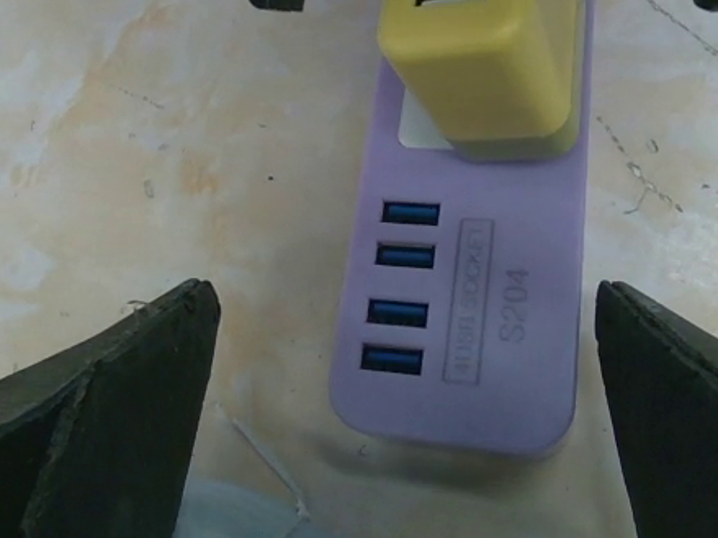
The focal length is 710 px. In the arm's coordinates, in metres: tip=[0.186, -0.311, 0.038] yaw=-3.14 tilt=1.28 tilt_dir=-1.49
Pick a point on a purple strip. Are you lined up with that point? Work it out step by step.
Purple strip: pixel (501, 358)
Spot straight below the gripper: (404, 300)
Error right in the picture ≈ 0.020 m
Error up in the picture ≈ -0.014 m
Picture right, in the arm's axes = (cos(yaw), sin(yaw)) = (cos(-3.14), sin(-3.14)) = (-1.000, -0.002)
Picture up, in the arm's axes = (-sin(yaw), cos(yaw)) = (0.002, -1.000)
Move = error right * picture right + error up * picture up = 0.020 * (-1.000, -0.002) + (-0.014) * (0.002, -1.000) = (-0.020, 0.014) m
New position = tip + move = (0.186, -0.311) + (-0.020, 0.014) = (0.166, -0.297) m
Distance to move = sqrt((-0.020)^2 + 0.014^2) = 0.024 m
Lined up (within 0.02 m)? 0.024 >= 0.02, so no
